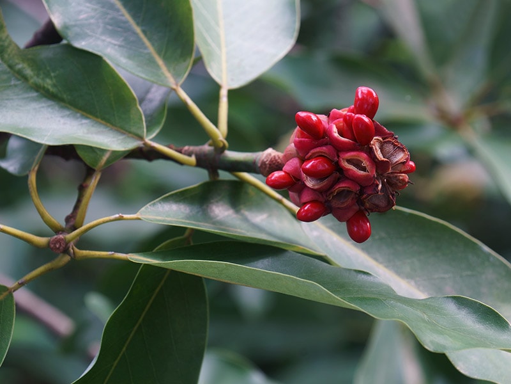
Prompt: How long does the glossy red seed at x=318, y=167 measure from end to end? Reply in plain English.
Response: around 11 mm

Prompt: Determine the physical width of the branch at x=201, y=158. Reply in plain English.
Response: Close to 7 mm.

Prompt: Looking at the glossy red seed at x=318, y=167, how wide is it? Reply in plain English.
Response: I'd estimate 7 mm.

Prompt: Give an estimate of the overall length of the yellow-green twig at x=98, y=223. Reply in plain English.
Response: It comes to about 26 mm.

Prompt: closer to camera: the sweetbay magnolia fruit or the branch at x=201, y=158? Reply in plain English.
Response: Closer: the sweetbay magnolia fruit

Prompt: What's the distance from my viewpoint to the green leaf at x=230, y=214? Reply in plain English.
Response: 317 mm or so.

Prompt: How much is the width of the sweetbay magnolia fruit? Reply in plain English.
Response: 39 mm

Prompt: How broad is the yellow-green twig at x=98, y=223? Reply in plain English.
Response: My estimate is 2 mm.

